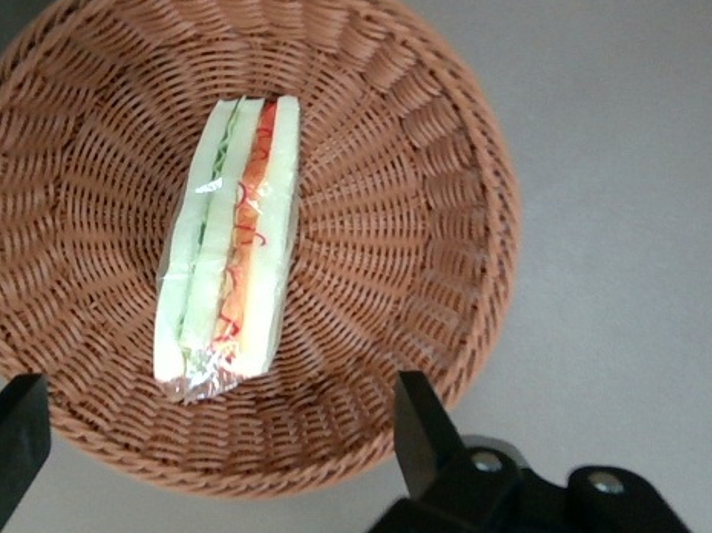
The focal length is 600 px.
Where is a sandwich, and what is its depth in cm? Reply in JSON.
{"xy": [228, 253], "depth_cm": 27.3}
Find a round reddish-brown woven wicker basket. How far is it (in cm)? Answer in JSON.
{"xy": [418, 104], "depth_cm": 31.8}
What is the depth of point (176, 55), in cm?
33.0
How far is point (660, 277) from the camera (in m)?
0.362
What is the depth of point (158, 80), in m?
0.334
